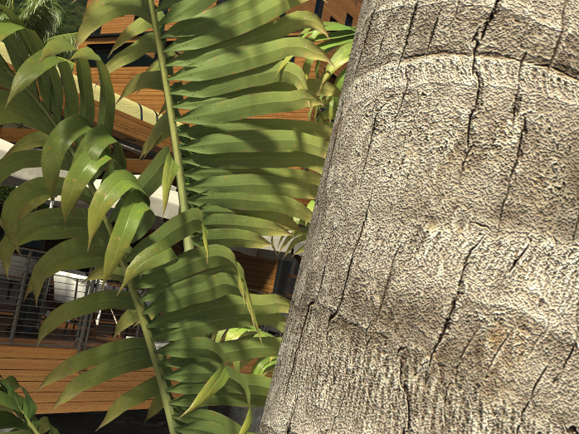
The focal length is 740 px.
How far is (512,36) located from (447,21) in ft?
0.19

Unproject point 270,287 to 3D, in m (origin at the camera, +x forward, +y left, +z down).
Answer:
(16.05, 0.42, 1.54)

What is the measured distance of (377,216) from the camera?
0.60 meters

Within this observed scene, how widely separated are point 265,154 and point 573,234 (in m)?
1.66

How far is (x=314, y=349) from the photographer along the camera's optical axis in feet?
2.02

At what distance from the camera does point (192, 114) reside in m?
2.08

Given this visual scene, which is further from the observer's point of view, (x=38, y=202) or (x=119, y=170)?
(x=38, y=202)

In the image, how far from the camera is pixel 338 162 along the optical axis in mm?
671

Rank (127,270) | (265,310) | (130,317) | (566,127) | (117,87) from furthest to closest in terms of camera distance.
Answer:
(117,87), (130,317), (265,310), (127,270), (566,127)

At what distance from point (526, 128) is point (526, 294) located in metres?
0.13

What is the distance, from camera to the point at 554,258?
53 cm

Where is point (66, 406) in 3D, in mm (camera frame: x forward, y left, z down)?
(8193, 2457, 2091)

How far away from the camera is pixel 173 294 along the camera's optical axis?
1985 mm

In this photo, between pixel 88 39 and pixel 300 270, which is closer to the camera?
pixel 300 270

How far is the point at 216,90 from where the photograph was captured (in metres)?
2.09

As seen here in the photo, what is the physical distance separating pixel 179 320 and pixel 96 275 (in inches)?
21.2

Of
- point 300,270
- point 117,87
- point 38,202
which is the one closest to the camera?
point 300,270

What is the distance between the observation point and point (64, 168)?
6.71ft

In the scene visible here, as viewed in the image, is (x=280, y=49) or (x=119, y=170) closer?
(x=119, y=170)

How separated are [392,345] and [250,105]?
156cm

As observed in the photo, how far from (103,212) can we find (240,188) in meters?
0.60

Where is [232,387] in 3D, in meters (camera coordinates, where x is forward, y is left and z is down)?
(2.03, 0.16, 0.47)

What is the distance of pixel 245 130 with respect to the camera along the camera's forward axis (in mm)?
2121
